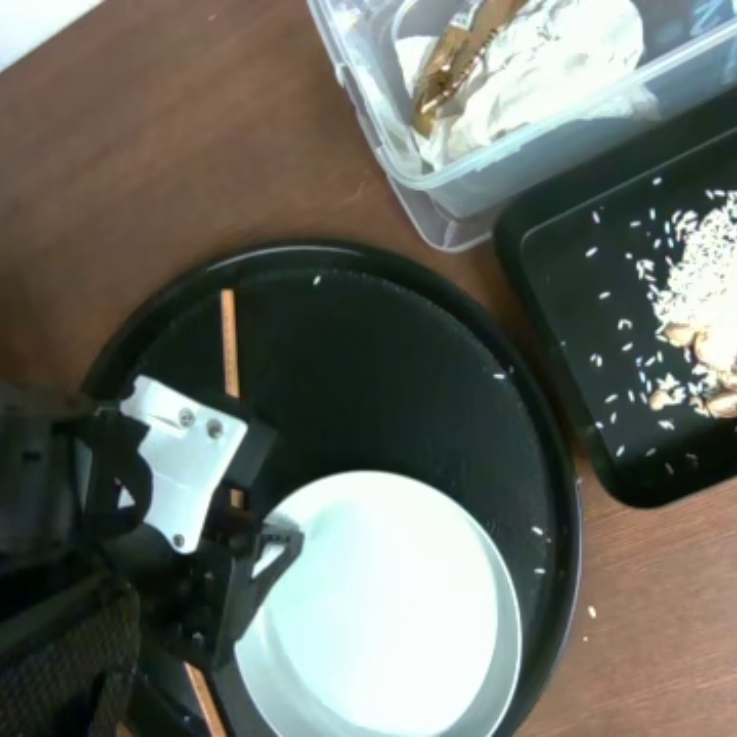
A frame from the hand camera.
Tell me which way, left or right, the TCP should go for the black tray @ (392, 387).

Left, as far as I can tell.

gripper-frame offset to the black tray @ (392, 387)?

It's 1.5 inches left, 4.6 inches down and 12.1 inches forward.

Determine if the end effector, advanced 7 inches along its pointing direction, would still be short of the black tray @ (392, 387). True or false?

true

